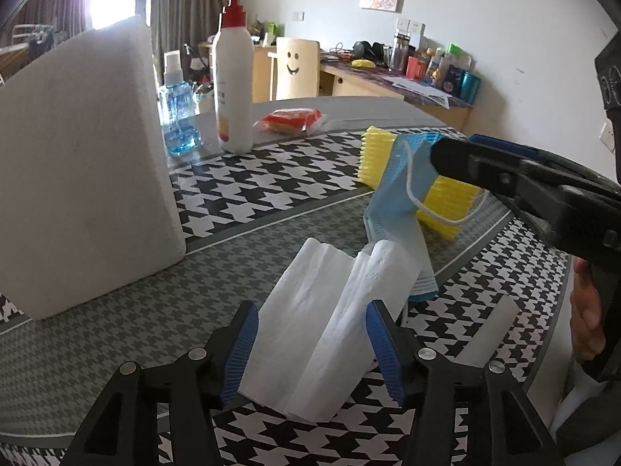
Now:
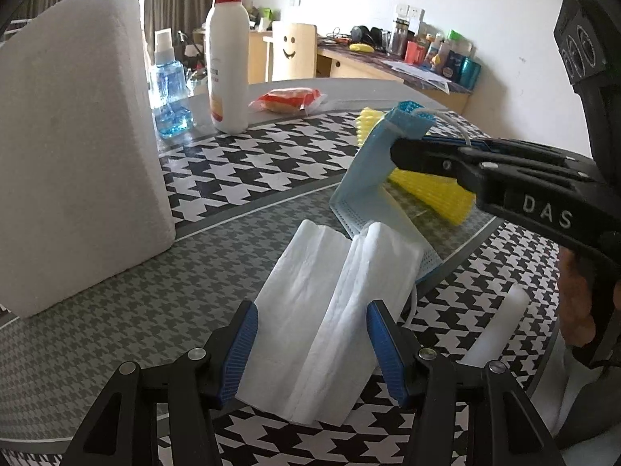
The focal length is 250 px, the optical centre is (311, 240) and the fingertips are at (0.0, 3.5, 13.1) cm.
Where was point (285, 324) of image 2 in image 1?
[287, 327]
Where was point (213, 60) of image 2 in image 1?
[219, 84]
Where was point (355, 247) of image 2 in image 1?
[359, 263]
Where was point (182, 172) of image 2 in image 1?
[191, 190]
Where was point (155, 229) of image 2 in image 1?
[167, 243]
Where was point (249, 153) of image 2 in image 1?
[254, 173]
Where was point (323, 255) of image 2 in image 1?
[325, 269]
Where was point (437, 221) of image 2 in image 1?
[429, 237]
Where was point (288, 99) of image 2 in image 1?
[290, 120]
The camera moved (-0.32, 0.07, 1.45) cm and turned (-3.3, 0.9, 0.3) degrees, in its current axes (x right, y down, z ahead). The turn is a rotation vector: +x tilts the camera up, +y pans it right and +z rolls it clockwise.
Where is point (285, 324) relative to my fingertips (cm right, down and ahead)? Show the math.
Same point in image 1: (287, 327)
Lens distortion: too large to triangulate
Depth: about 11.4 cm
Right of the camera: about -1.2 cm
Down from the camera: about 4.0 cm
From the fingertips = (right, down, depth) - fingertips = (-1.2, 4.0, 11.4) - (0.0, 3.5, 13.1) = (-1.2, 0.5, -1.7) cm
Would closing now pinch that exact spot? yes
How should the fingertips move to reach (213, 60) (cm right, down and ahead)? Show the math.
Same point in image 1: (219, 84)
Lens distortion: too large to triangulate
Depth: about 16.2 cm
Right of the camera: about -8.5 cm
Down from the camera: about -15.6 cm
From the fingertips = (right, down, depth) - fingertips = (-8.5, -15.6, 16.2) - (0.0, 3.5, 13.1) = (-8.5, -19.1, 3.1) cm
Would closing now pinch that exact spot? no
